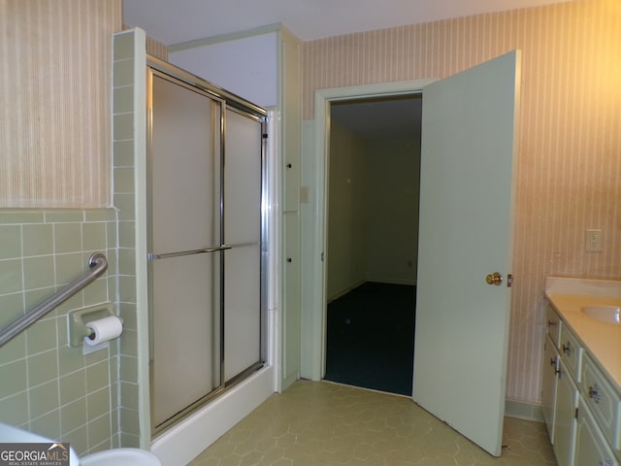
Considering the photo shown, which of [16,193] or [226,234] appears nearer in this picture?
[16,193]

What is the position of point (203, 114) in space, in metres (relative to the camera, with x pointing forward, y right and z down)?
(2.00, -0.55, -0.62)

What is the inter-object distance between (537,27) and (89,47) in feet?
7.69

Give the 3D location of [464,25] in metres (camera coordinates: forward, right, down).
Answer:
(2.38, 0.95, -1.27)

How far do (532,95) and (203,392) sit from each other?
8.31ft

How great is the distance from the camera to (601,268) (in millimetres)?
2213

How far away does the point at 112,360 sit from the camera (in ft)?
5.29

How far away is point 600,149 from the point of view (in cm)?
218

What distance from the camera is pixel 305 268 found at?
2.89 m

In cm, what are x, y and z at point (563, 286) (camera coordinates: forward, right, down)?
(225, 147, 31)

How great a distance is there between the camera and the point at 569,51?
220 cm

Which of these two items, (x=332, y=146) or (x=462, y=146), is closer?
(x=462, y=146)

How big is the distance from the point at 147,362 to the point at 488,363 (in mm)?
1698

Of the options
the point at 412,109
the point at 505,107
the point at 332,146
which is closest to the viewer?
the point at 505,107

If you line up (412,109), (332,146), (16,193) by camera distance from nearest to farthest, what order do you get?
(16,193), (412,109), (332,146)

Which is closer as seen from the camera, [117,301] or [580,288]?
[117,301]

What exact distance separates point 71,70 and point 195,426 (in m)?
1.70

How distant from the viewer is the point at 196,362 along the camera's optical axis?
2.05 metres

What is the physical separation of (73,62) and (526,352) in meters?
2.75

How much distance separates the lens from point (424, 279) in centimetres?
248

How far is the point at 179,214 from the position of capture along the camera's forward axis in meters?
1.89

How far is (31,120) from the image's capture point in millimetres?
1303

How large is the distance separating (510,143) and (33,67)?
6.66 feet
